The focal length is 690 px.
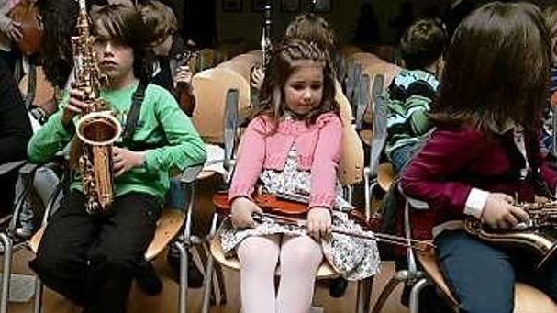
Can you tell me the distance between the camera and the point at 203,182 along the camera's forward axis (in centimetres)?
333

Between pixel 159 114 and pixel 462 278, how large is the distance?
43.6 inches

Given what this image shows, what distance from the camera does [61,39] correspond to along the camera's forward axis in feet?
8.86

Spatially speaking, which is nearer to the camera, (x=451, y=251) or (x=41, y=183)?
(x=451, y=251)

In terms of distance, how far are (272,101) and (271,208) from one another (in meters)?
0.40

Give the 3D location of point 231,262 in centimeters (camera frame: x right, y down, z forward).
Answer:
(-14, 32, 205)

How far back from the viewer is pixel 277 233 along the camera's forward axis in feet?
6.78

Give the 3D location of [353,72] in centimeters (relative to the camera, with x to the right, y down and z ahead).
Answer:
(45, -50, 413)

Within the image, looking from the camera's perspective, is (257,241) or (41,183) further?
(41,183)

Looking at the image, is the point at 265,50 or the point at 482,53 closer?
the point at 482,53

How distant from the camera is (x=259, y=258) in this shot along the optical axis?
6.56ft

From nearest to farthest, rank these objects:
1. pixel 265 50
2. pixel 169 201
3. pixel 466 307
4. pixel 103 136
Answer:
pixel 466 307, pixel 103 136, pixel 169 201, pixel 265 50

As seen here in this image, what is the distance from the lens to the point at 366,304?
2161 millimetres

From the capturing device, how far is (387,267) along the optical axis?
3.05m

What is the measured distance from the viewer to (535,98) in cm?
190

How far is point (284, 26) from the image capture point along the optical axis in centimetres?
1094

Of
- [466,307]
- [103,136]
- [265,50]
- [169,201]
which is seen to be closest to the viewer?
[466,307]

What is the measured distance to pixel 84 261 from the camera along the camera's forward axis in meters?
2.05

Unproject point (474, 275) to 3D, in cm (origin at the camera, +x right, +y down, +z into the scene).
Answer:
(51, 31, 180)

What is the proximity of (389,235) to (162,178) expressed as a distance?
0.78 meters

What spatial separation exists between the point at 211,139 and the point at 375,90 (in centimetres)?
90

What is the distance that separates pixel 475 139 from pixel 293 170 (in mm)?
611

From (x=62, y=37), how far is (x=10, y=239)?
915 mm
